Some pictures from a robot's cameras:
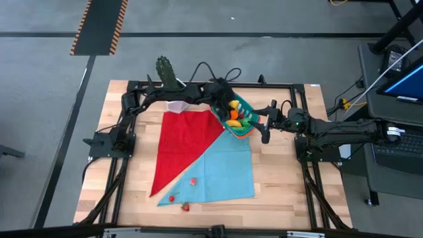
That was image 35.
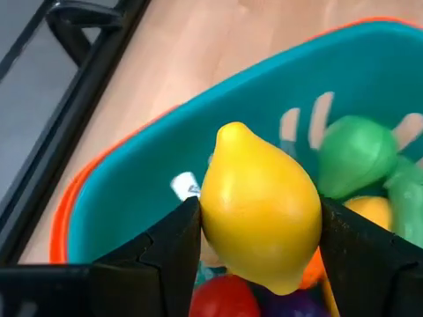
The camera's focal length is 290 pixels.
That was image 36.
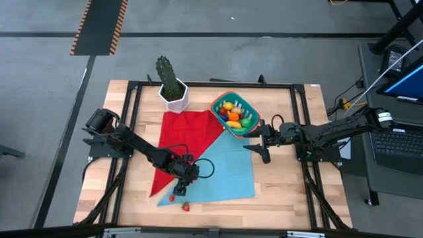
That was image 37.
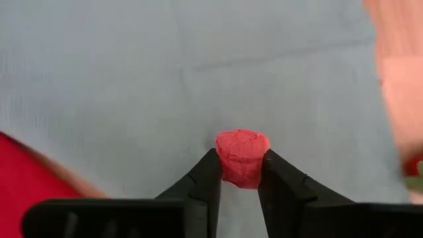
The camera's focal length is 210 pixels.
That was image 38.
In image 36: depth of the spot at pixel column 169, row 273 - 6 centimeters.
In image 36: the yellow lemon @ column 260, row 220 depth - 9 centimeters.
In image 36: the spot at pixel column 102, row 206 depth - 13 centimeters.
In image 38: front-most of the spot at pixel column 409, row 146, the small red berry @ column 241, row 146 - The small red berry @ column 241, row 146.
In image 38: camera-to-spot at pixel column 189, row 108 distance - 11 centimeters.
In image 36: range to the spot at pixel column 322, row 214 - 9 centimeters.
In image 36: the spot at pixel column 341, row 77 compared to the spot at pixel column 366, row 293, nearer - The spot at pixel column 366, row 293.
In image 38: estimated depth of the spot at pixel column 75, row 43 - 11 centimeters.
